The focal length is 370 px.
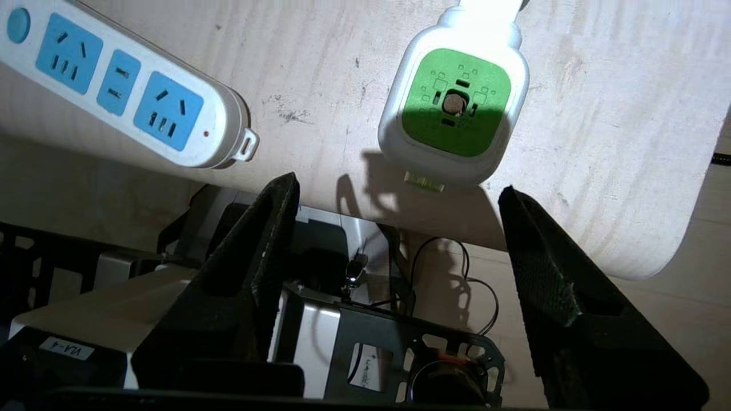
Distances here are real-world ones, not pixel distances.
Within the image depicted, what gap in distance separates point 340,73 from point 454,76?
10.9cm

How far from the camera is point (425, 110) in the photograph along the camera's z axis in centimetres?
14.0

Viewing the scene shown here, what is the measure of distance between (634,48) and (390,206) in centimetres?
16.2

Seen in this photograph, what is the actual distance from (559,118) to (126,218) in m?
1.154

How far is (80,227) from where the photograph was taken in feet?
3.555

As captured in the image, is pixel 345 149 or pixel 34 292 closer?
pixel 345 149

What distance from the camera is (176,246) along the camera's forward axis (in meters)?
0.755

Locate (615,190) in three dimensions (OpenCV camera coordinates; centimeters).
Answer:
(14.5, -1.1, 21.1)

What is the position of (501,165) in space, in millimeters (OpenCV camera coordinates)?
(81, -26, 220)

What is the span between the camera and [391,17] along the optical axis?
220 millimetres

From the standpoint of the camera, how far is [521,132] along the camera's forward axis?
0.708 ft

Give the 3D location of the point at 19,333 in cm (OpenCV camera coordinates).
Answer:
(-27.9, 10.0, 29.9)

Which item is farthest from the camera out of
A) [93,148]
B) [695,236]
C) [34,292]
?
[695,236]

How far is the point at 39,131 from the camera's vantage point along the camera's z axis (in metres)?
0.262

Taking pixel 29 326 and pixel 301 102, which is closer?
pixel 301 102

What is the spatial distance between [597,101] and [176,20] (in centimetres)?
26.4

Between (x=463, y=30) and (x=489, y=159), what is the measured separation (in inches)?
1.94

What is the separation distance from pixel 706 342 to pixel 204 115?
132.7cm

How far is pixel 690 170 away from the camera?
204mm

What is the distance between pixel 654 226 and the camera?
0.691ft

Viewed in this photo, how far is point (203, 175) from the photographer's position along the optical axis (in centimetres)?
25.0

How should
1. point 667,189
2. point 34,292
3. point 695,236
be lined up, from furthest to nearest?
point 695,236, point 34,292, point 667,189
